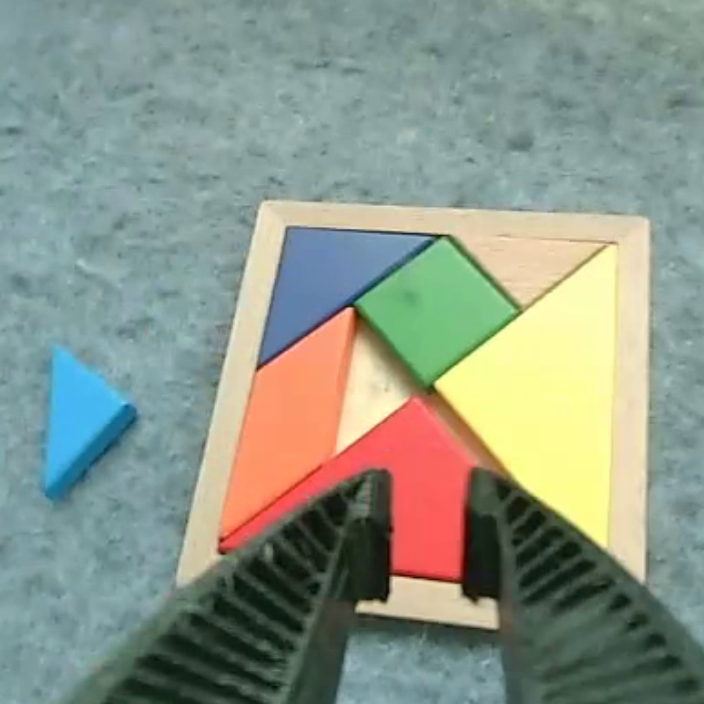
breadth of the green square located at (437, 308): 3.4 cm
